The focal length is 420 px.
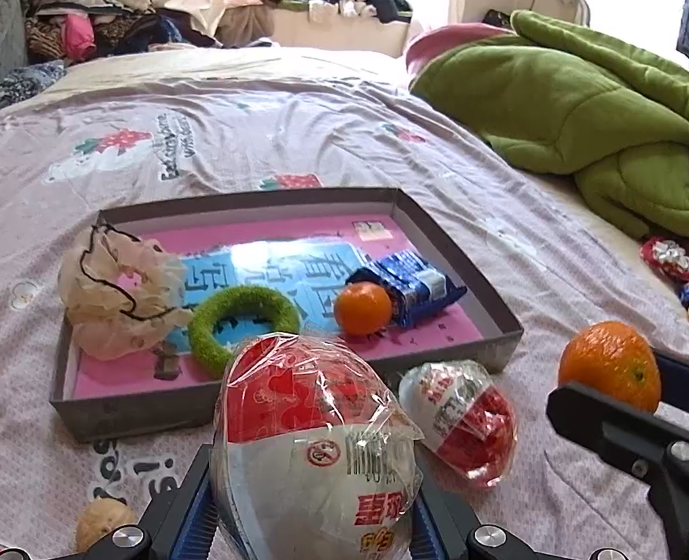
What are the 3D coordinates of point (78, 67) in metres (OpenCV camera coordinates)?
(-0.949, -0.844, 1.197)

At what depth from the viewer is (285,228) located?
15.35 inches

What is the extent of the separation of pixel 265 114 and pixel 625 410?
673 mm

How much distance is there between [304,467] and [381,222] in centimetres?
35.9

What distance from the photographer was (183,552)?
0.217 feet

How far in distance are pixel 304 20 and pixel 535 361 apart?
280.7 centimetres

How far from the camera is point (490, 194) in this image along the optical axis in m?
0.541

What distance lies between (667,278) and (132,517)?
2.165 ft

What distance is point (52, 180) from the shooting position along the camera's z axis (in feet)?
1.403

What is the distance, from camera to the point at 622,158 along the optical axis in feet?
1.875

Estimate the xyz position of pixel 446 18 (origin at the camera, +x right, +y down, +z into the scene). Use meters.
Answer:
(0.698, -1.772, 2.368)

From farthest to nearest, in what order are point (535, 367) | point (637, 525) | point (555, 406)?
point (535, 367), point (637, 525), point (555, 406)

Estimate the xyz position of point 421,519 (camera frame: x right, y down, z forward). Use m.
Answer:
(0.018, 0.051, 0.080)

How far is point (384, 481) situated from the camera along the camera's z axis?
8.0cm

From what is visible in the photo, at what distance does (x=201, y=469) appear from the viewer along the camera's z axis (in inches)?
3.60

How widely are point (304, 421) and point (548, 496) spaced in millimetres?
202

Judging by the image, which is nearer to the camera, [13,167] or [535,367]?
[535,367]

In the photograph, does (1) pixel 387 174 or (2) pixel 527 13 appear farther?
(2) pixel 527 13

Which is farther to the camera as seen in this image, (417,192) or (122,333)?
(417,192)

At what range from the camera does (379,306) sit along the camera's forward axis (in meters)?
0.275

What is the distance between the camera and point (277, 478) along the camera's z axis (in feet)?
0.247

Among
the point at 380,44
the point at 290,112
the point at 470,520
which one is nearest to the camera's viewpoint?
the point at 470,520

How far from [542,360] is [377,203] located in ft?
0.745
